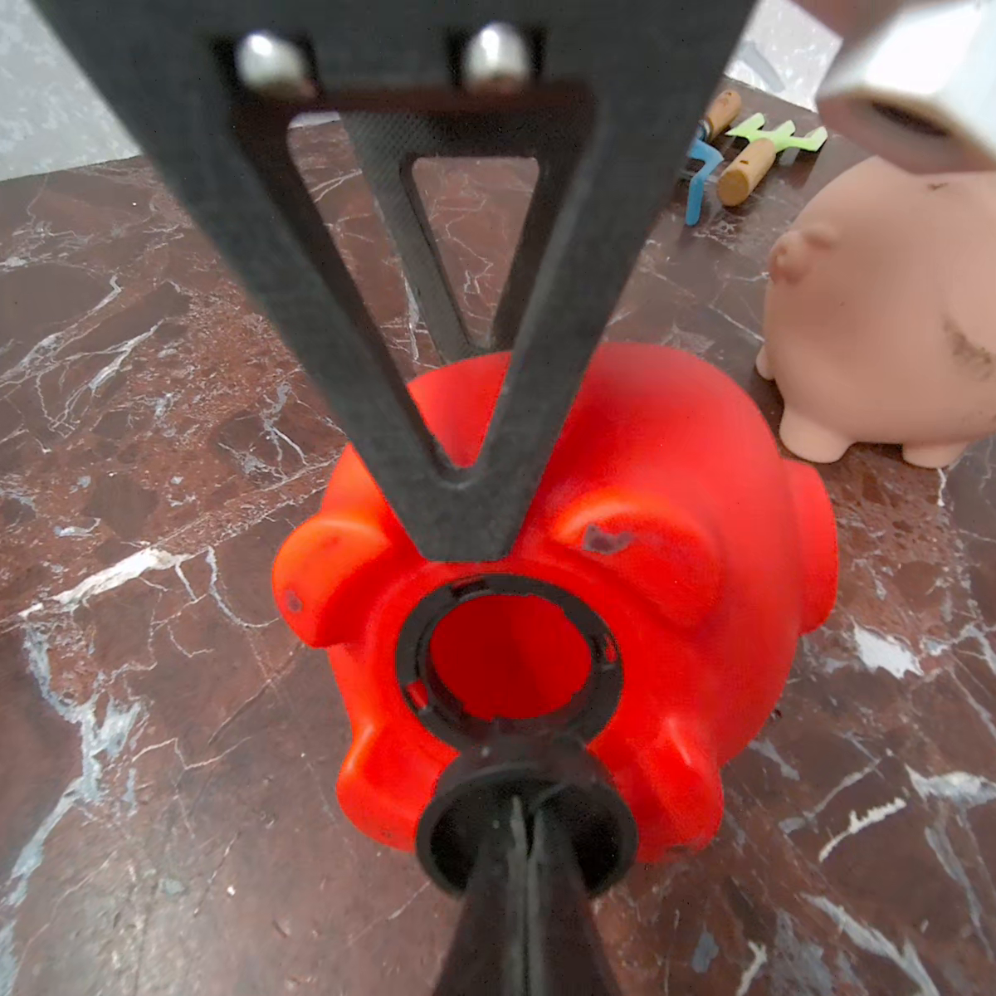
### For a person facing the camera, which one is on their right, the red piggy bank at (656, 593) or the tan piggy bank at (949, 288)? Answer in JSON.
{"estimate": "the red piggy bank"}

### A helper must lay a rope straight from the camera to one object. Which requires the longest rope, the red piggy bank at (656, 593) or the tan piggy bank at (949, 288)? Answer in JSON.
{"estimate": "the tan piggy bank"}

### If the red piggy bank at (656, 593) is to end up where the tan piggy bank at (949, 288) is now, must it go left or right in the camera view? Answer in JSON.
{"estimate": "right"}

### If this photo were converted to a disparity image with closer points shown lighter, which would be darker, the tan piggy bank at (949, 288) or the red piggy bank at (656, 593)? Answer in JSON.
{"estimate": "the tan piggy bank"}

